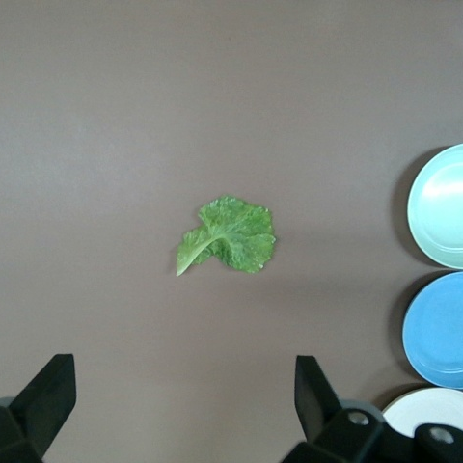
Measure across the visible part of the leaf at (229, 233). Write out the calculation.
Actual size ≈ 14.4 cm
Edges: (183, 236), (272, 232)
Size in the image = √((272 - 183)² + (236 - 232)²) = 89 px
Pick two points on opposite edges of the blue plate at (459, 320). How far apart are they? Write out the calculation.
Actual size ≈ 19.4 cm
Edges: (458, 272), (458, 388)
Size in the image = 388 - 272 = 116 px
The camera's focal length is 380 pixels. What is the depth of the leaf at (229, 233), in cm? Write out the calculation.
Distance = focal length × actual size / size in the image = 380 × 14.4 / 89 = 61.5 cm
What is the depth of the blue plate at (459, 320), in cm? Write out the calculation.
Distance = focal length × actual size / size in the image = 380 × 19.4 / 116 = 63.6 cm
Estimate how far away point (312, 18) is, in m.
0.573
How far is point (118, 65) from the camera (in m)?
0.576
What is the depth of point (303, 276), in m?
0.614
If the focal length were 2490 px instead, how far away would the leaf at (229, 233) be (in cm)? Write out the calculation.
Distance = focal length × actual size / size in the image = 2490 × 14.4 / 89 = 402.9 cm
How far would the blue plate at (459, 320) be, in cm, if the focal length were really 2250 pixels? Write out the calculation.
Distance = focal length × actual size / size in the image = 2250 × 19.4 / 116 = 376.3 cm
